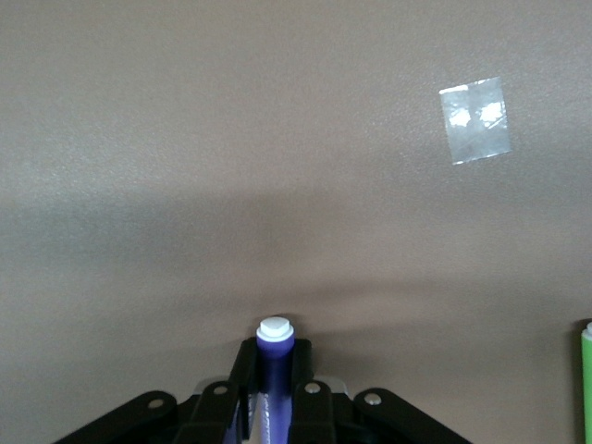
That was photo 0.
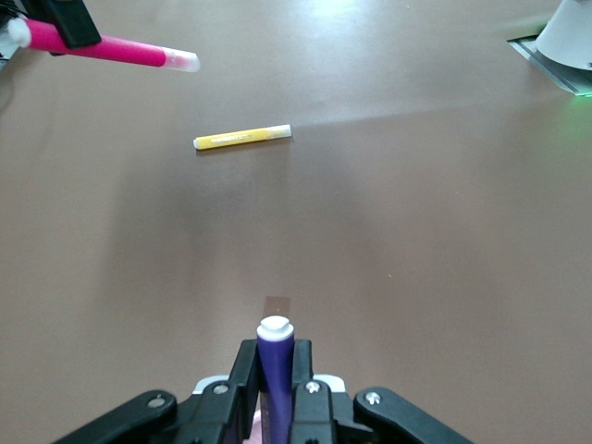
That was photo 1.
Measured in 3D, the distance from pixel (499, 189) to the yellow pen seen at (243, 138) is 33 centimeters.
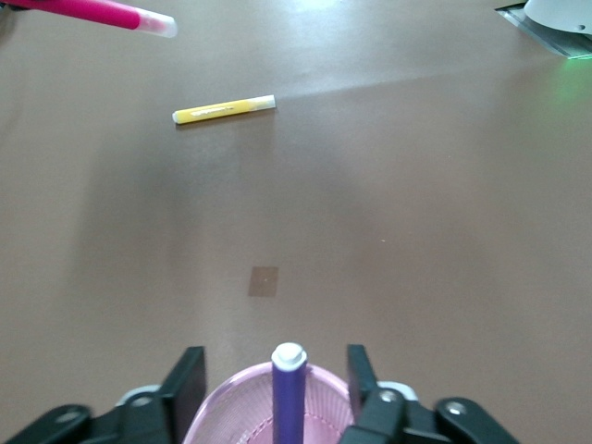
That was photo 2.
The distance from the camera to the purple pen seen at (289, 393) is 15 centimeters.
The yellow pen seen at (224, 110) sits 47 centimeters from the camera.
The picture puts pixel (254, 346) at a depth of 28 centimeters.
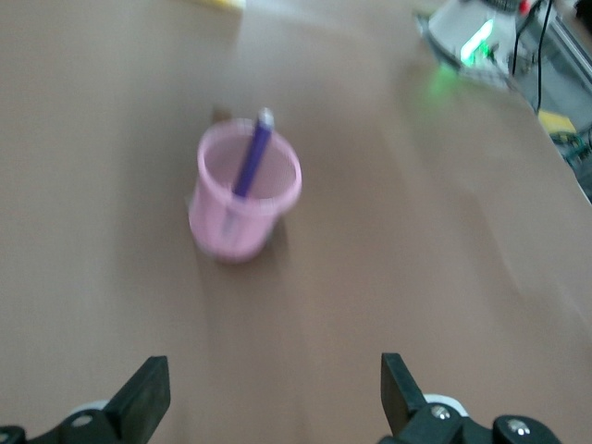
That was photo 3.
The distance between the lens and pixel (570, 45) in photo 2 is 53 centimeters.
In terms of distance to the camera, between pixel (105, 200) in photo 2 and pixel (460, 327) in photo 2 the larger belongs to pixel (105, 200) in photo 2.
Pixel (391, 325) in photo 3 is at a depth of 40 centimeters.
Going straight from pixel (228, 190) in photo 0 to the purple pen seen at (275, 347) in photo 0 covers 7 centimeters.
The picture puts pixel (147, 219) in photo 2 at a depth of 37 centimeters.
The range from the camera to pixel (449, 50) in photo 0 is 14 centimeters.
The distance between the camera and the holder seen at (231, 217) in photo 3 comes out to 29 centimeters.
